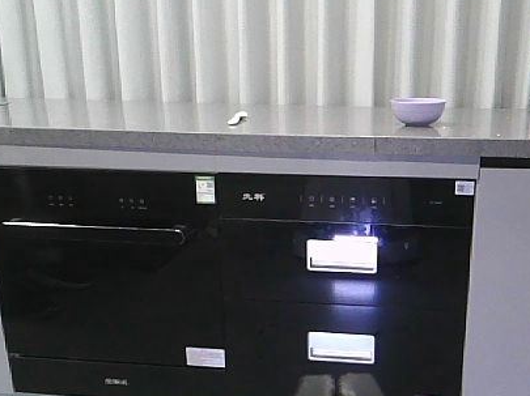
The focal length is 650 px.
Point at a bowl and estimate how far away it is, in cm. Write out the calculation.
Pixel: (415, 111)
Edges: (393, 112), (442, 112)
Span in the image = 442 - 393 = 49 px
Real span ~ 11.5 cm
Depth = focal length * real span / span in the image = 650 * 11.5 / 49 = 152.6 cm
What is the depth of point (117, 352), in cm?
166.6
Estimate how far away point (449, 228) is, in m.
1.437
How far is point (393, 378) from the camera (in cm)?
159.0
